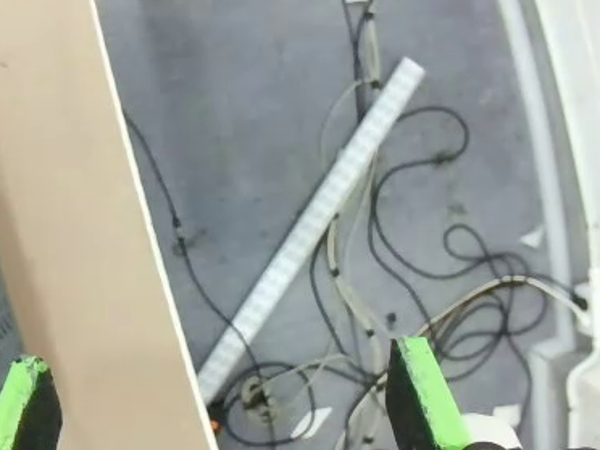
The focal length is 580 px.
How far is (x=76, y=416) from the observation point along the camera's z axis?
0.42 metres

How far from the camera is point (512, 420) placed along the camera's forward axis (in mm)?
1515

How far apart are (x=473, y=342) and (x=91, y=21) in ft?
4.29

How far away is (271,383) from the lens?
1.37 m

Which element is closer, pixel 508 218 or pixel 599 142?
pixel 599 142

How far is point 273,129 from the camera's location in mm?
1322

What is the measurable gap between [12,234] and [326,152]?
1004 millimetres

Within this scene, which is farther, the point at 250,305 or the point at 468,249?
the point at 468,249

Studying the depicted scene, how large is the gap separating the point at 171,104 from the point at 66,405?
0.95 metres

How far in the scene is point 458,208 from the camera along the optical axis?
142.5 centimetres

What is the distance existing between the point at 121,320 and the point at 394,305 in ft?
3.49

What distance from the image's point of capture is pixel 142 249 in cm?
41.6

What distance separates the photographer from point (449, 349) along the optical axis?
1.45 m

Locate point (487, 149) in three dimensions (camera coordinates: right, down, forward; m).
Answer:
(0.473, -0.189, 1.429)

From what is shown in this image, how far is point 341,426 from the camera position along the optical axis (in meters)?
1.41

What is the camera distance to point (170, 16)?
1254 millimetres

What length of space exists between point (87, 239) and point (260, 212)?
36.38 inches

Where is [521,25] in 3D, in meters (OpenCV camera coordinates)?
(0.577, -0.509, 1.394)

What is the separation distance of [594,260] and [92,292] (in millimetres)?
1343

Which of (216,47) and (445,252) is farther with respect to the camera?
(445,252)

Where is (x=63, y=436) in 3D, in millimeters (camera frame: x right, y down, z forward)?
(-182, 166, 417)
